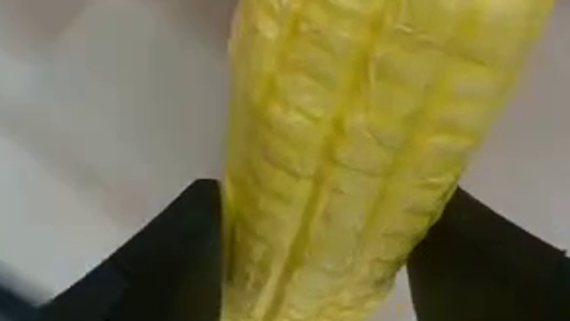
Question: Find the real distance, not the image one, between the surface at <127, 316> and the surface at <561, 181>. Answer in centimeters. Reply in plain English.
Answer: About 11.5 cm, straight-line.

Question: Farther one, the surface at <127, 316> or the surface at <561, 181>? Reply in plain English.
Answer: the surface at <561, 181>

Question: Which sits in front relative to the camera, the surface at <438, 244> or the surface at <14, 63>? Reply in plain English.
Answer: The surface at <438, 244>.

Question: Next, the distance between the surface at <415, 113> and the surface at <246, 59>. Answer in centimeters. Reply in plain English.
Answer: Roughly 2.3 cm in a straight line.

